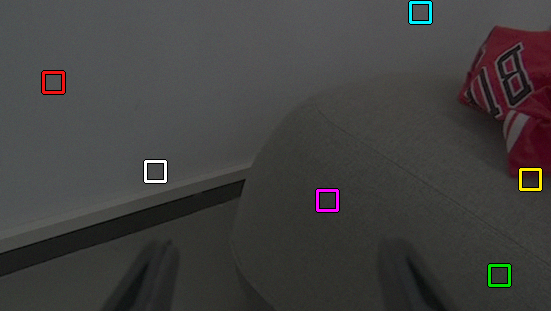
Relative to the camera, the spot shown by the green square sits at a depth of 38.4 centimetres.
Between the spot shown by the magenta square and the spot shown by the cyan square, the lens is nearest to the spot shown by the magenta square.
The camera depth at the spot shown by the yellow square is 43.3 centimetres.
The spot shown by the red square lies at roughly 55.0 centimetres from the camera.
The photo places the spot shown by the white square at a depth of 72.9 centimetres.
